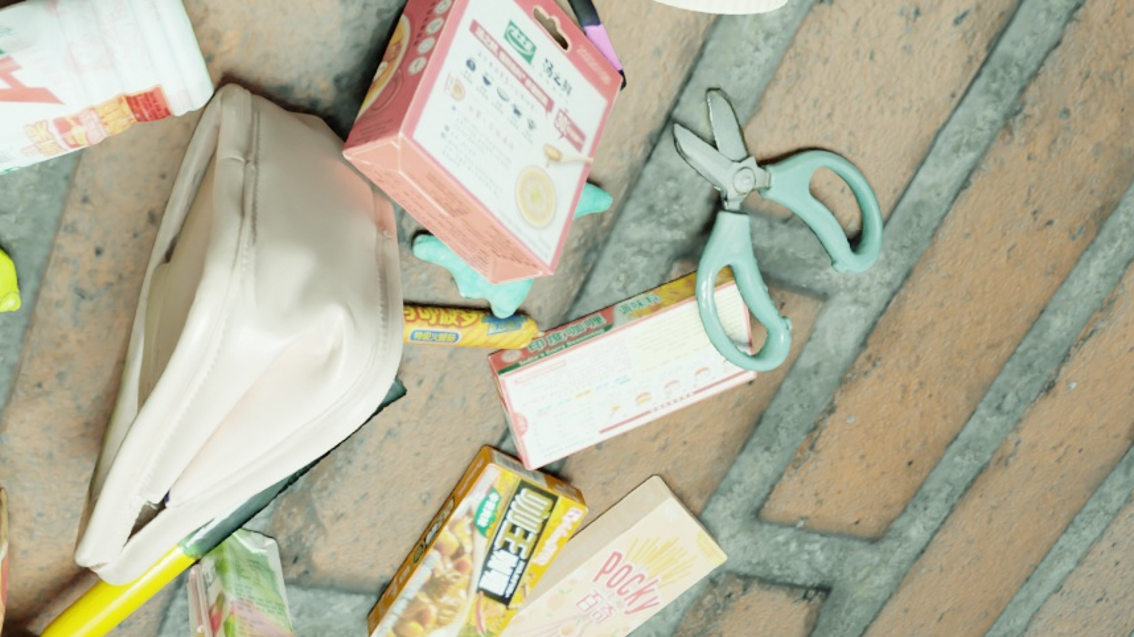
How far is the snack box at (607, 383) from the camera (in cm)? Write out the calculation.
Edges: (505, 414), (748, 313)
True size ≈ 15.9 cm
Size in pixels = √((748 - 505)² + (414 - 313)²) = 263 px
Focal length ≈ 1210 px
Distance = focal length × true size / size in pixels = 1210 × 15.9 / 263 = 73.2 cm
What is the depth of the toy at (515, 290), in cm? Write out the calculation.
Edges: (415, 256), (612, 198)
True size ≈ 11.2 cm
Size in pixels = √((612 - 415)² + (256 - 198)²) = 205 px
Distance = focal length × true size / size in pixels = 1210 × 11.2 / 205 = 66.1 cm
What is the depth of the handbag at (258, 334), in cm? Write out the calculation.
Edges: (243, 85), (113, 583)
True size ≈ 24.2 cm
Size in pixels = √((243 - 113)² + (583 - 85)²) = 515 px
Distance = focal length × true size / size in pixels = 1210 × 24.2 / 515 = 56.9 cm
